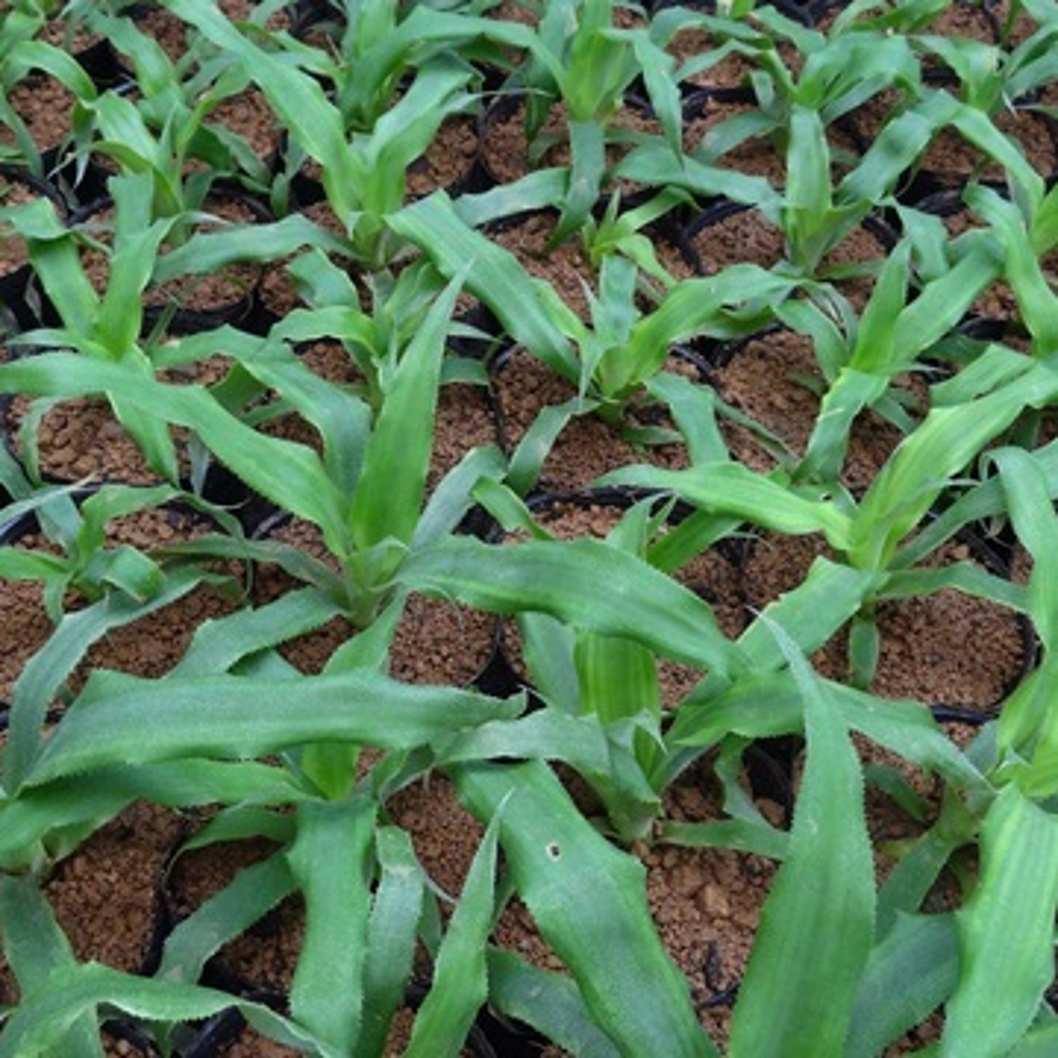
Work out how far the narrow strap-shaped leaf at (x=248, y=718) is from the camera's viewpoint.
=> 53 centimeters.
